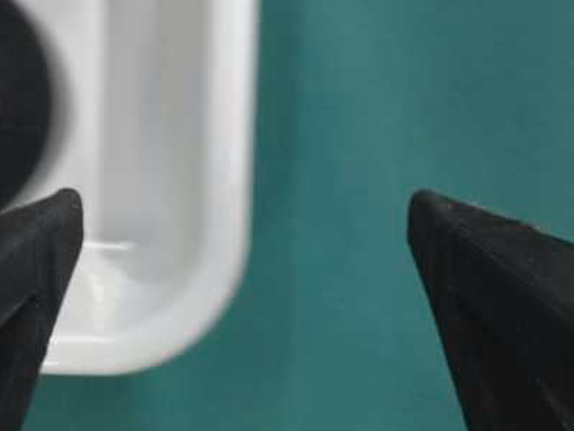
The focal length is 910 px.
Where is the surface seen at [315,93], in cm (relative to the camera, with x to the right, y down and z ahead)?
(0.8, -3.2, 24.1)

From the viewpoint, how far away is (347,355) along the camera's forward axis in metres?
0.24

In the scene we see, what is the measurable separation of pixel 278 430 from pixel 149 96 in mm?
95

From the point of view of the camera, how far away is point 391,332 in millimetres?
244

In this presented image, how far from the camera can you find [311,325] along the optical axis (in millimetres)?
243

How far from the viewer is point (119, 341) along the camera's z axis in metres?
0.20

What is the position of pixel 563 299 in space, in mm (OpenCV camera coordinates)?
(31, 10, 106)

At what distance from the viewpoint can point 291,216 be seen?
0.24 metres

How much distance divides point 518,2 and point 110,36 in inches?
4.24

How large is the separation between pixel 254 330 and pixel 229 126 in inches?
2.58

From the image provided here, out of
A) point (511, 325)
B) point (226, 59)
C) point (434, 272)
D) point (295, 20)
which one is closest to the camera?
point (511, 325)

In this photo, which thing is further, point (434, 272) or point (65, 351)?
point (65, 351)

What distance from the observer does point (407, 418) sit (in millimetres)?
245

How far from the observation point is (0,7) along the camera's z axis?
0.711ft

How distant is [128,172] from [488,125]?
96 millimetres

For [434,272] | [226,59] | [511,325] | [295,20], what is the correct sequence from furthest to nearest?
[295,20] > [226,59] > [434,272] > [511,325]

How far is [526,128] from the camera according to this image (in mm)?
243

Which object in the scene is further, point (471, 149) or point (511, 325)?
point (471, 149)

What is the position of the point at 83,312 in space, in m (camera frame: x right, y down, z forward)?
(-0.048, 0.023, 0.214)

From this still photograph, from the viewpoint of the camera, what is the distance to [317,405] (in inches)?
9.60

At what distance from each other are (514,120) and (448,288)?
109mm

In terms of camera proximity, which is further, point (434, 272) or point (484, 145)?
point (484, 145)
